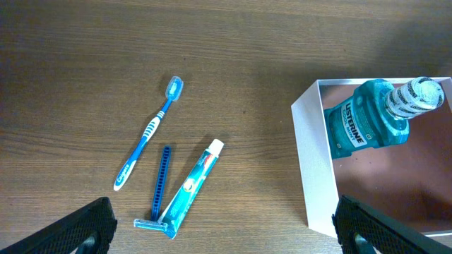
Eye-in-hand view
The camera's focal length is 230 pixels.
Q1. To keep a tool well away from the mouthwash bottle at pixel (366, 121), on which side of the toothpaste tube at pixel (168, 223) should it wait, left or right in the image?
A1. Left.

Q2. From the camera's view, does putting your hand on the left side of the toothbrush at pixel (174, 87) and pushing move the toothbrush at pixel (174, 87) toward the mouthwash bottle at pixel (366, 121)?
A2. Yes.

